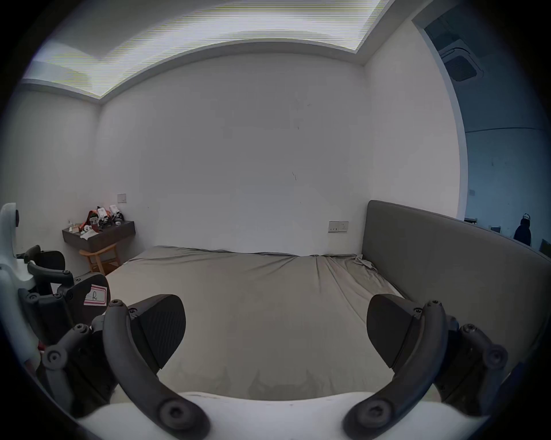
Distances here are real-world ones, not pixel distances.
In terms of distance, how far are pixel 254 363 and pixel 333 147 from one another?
142.9 centimetres

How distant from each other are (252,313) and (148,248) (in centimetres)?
125.0

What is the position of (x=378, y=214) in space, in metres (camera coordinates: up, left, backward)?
(0.042, -0.782, -1.078)

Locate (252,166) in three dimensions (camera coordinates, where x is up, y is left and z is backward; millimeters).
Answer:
(422, 179, -1210)

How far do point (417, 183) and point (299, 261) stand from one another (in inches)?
39.55

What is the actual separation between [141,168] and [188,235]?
33.19 inches

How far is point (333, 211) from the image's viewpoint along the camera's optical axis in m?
1.292

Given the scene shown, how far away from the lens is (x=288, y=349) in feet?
1.606

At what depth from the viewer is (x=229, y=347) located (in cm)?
47.7

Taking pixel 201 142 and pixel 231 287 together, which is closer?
pixel 231 287

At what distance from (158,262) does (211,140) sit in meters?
1.064

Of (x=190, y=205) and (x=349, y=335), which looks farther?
(x=190, y=205)

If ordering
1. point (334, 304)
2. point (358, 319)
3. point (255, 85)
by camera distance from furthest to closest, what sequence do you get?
point (255, 85) > point (334, 304) > point (358, 319)

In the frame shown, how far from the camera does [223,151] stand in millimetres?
1179

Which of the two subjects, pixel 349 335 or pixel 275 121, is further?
pixel 275 121

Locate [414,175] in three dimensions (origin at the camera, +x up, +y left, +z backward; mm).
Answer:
(275, -853, -739)

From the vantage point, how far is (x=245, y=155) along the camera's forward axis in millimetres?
1191

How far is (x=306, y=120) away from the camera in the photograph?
1127 millimetres

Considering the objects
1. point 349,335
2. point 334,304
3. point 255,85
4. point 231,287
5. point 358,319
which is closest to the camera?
point 349,335

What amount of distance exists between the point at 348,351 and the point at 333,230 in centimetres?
99.6

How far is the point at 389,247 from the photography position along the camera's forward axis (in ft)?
3.032

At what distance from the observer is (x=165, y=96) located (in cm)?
102.1

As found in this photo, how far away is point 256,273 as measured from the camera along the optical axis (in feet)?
3.463
